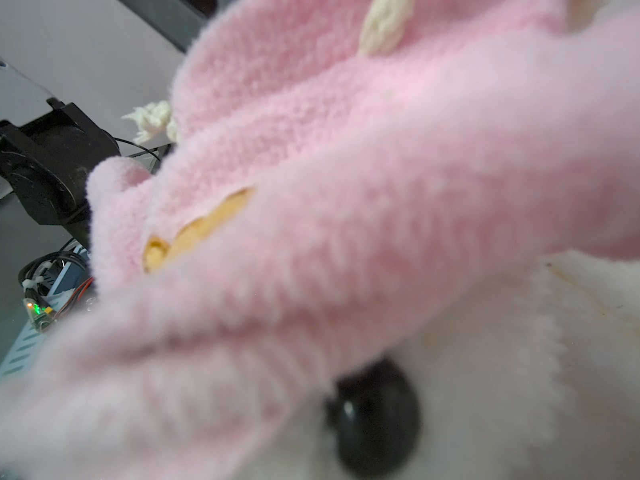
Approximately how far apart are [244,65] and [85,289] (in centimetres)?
33.5

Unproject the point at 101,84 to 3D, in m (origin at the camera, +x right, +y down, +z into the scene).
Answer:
(-0.406, -0.270, 0.492)

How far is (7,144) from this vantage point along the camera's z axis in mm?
223

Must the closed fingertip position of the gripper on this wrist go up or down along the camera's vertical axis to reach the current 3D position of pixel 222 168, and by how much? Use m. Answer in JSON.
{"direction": "up", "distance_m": 0.061}

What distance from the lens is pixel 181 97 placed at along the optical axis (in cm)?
6.1

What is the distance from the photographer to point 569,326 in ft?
0.63

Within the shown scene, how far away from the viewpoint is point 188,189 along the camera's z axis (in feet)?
0.20

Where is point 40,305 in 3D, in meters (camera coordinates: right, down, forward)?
(-0.294, 0.064, 0.289)

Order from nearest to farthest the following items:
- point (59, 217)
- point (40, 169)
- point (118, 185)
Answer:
point (118, 185)
point (40, 169)
point (59, 217)

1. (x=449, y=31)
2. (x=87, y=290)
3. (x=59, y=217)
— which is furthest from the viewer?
(x=87, y=290)

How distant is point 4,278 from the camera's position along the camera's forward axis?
1.141ft

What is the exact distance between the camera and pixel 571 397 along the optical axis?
167 mm

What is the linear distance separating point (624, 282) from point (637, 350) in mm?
56

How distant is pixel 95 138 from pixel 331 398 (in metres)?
0.34

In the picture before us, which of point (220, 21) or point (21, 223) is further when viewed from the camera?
point (21, 223)

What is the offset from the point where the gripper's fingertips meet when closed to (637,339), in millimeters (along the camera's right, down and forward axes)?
(213, 16, 84)

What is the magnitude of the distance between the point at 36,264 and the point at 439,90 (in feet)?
1.53

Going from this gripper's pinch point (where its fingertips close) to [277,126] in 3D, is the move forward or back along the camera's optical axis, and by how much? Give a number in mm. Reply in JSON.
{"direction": "back", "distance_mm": 40}

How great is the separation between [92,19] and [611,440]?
29.72 inches

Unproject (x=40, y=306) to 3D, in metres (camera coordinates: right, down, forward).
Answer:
(-0.292, 0.065, 0.287)

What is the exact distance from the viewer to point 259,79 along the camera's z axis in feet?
0.18

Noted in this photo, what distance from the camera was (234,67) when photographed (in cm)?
5.6

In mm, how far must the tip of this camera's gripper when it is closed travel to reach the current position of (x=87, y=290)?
307

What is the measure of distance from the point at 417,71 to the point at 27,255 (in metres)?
0.54

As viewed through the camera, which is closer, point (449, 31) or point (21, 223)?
point (449, 31)

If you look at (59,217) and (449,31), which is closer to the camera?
(449,31)

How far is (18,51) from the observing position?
44.0 centimetres
